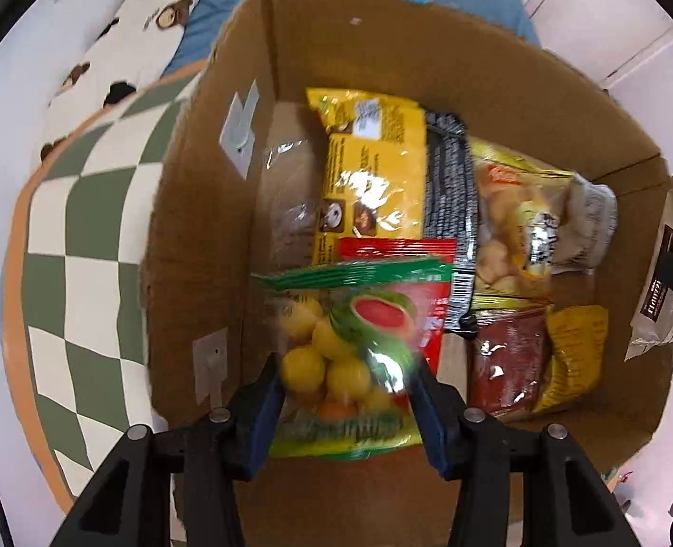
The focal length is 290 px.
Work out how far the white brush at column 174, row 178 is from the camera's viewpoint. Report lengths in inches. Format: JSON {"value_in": null}
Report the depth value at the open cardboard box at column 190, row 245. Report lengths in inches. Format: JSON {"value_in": 4.0}
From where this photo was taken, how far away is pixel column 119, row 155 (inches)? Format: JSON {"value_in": 6.9}
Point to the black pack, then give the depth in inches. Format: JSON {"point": [452, 197], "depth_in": 6.2}
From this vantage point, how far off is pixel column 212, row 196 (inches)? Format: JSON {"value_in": 4.6}
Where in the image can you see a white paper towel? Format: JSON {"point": null}
